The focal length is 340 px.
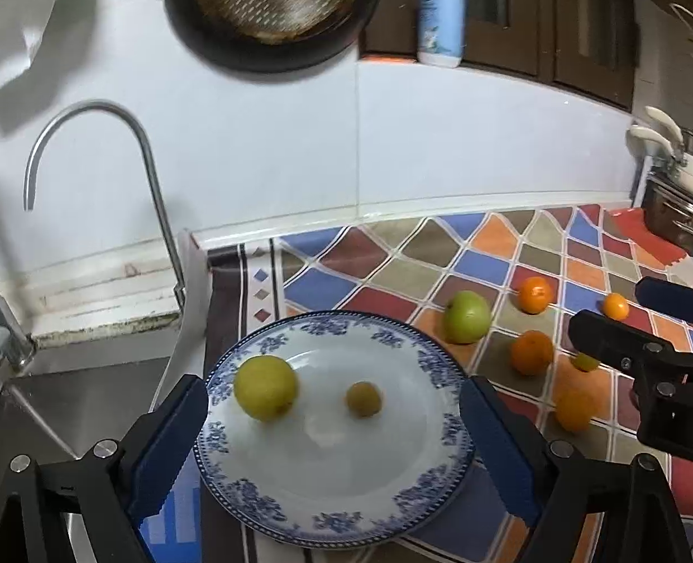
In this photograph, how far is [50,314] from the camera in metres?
0.34

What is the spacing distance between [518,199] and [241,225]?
43.2 cm

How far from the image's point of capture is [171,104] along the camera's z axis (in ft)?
0.99

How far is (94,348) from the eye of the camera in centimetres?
32.4

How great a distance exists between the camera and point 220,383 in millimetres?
263

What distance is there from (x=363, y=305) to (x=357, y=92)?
24.6 centimetres

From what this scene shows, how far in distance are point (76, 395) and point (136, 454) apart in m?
0.33

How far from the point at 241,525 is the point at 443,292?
1.018ft

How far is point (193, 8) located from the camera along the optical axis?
0.735ft

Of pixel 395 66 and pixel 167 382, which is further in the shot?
pixel 395 66

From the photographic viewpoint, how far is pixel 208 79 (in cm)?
30.0

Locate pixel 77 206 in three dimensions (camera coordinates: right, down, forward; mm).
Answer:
(-327, -94, 319)

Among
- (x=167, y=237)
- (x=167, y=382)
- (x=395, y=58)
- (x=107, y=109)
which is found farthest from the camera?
(x=395, y=58)

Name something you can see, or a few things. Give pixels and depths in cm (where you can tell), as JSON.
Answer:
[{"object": "blue-and-white plate", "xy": [427, 497], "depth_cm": 18.3}, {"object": "green apple", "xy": [467, 317], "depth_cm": 29.3}, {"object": "yellow-green fruit", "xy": [265, 387], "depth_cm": 22.4}, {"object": "small brownish fruit", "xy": [364, 398], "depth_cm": 24.2}, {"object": "small green fruit", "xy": [584, 362]}, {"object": "soap bottle", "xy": [442, 12], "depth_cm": 32.6}]

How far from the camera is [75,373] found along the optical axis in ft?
0.96

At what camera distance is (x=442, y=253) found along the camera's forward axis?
45.5cm

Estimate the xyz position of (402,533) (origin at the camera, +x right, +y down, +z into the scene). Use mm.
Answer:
(35, 150, 163)

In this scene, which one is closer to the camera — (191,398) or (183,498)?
(191,398)
